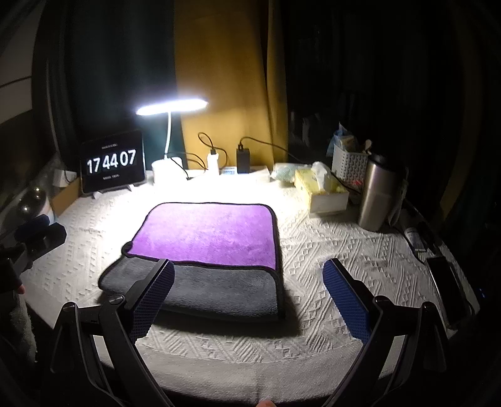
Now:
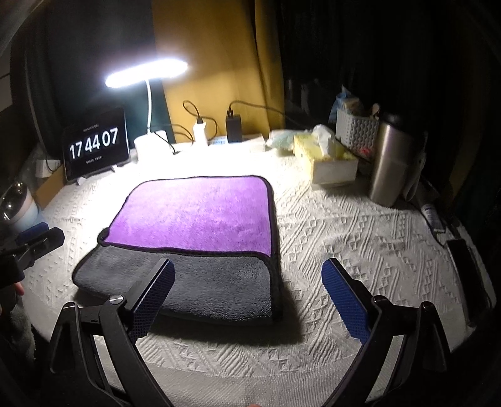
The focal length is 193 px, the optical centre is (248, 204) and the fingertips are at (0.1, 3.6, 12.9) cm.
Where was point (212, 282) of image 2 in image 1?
[229, 289]
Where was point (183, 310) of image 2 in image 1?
[207, 309]
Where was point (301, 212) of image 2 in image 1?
[299, 236]
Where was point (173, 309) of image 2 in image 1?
[199, 309]
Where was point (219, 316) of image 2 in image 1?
[237, 313]
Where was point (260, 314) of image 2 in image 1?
[269, 311]
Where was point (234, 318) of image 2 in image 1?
[248, 314]
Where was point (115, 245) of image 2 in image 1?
[140, 257]
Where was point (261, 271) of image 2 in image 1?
[268, 281]
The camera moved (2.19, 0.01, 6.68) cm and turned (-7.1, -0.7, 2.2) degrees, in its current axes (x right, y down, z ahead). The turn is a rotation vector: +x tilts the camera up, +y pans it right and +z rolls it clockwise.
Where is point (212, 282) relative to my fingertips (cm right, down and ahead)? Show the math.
Same point in image 1: (229, 289)
Lens distortion: small
Without the rotation = (229, 289) rotated by (7.1, 0.7, -2.2) degrees = (235, 262)
Disparity in x = 235 - 212 = 23 px
Pixels from centre = 235 - 248 = -13 px
Depth = (focal length * move right - pixels from centre * move ahead) / disparity = (193 * 2.19 - (-13) * 6.68) / 23 = (422.67 - (-86.84)) / 23 = 509.51 / 23 = 22.2 cm
Right of the camera ≈ -4.4 cm
Down from the camera ≈ 9.6 cm
From the fingertips = (right, down, depth) - fingertips = (-4.4, 9.6, 22.2) - (0.1, 3.6, 12.9) = (-4.5, 6.0, 9.3) cm
Between the fingers? no
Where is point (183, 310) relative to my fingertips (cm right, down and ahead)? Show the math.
Same point in image 1: (207, 309)
Lens distortion: too large to triangulate
Depth ≈ 17.4 cm
Right of the camera ≈ -6.9 cm
Down from the camera ≈ 11.2 cm
From the fingertips = (right, down, depth) - fingertips = (-6.9, 11.2, 17.4) - (0.1, 3.6, 12.9) = (-7.0, 7.6, 4.5) cm
Between the fingers? no
